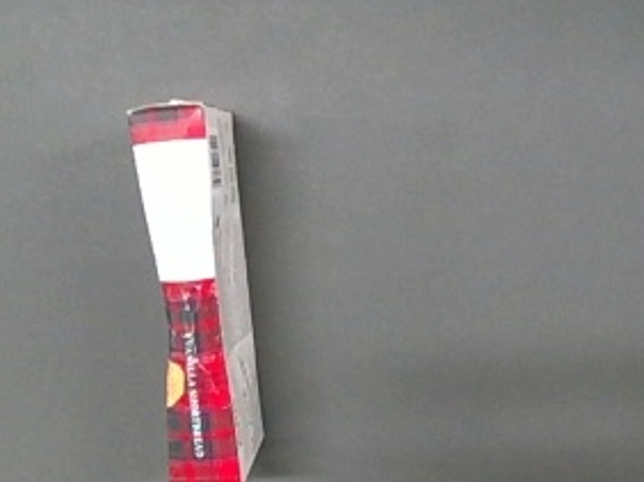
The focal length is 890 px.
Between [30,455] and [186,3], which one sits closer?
[186,3]

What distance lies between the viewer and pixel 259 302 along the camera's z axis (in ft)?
1.77

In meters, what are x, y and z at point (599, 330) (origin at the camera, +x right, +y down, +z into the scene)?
(0.170, 0.055, 0.529)

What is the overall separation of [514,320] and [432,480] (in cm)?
11.5

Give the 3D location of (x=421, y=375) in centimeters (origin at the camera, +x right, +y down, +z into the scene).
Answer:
(6.2, 8.3, 53.9)

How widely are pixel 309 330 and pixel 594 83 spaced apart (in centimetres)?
22.2

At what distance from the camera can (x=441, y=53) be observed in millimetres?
514

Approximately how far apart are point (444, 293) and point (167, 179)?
183mm

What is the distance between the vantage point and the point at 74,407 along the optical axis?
0.55 meters

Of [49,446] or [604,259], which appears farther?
[49,446]

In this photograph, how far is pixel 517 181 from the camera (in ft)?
1.71

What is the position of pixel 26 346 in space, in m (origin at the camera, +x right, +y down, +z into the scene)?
(-0.181, 0.065, 0.550)

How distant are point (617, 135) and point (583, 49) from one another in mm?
54

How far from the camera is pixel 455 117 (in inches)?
20.40

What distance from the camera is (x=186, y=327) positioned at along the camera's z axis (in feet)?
1.59

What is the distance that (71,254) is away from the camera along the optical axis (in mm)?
540

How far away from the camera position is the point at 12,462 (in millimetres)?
560

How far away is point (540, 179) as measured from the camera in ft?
1.71

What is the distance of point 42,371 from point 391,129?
26.0cm

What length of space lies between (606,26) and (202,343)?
0.952 ft
